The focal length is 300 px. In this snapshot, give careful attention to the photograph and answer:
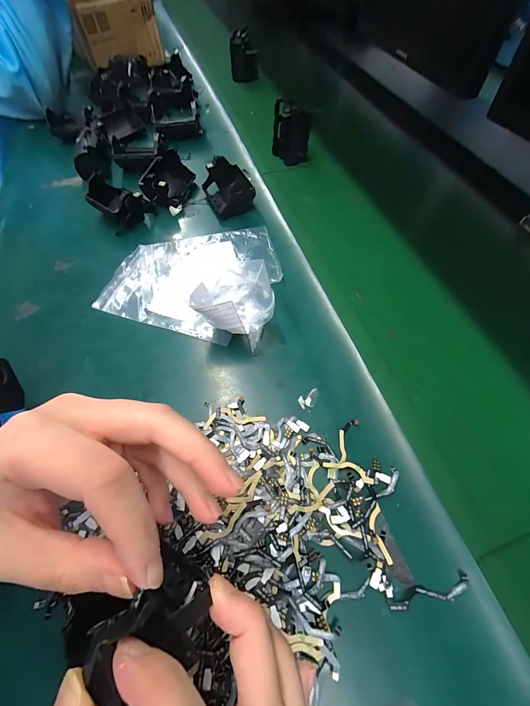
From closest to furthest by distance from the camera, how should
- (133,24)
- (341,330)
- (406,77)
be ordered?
(341,330), (133,24), (406,77)

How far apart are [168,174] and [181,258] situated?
16.5cm

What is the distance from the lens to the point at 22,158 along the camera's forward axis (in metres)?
0.598

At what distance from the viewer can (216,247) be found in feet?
1.159

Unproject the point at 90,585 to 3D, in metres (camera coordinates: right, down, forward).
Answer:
(-0.064, 0.086, 0.110)

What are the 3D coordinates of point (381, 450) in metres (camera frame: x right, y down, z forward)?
(0.089, 0.074, 0.228)

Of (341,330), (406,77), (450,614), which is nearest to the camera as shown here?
(450,614)

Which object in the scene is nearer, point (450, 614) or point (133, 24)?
point (450, 614)

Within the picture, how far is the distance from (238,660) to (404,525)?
0.142 m

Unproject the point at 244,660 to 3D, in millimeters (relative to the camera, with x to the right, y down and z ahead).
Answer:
(-8, 115, 112)

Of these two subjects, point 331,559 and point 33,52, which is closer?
point 331,559

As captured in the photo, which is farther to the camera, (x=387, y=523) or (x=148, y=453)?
(x=387, y=523)

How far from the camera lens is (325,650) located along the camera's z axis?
17.3 cm

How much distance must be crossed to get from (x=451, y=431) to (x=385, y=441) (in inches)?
2.88

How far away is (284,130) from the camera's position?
45.0cm

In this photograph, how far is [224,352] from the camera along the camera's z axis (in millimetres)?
281

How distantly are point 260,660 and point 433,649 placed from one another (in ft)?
0.436

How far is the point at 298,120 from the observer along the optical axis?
0.429 metres

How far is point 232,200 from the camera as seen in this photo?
1.210 feet

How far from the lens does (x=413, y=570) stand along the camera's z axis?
193mm

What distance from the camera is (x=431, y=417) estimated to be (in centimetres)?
26.6

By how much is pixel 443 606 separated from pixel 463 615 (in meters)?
0.011
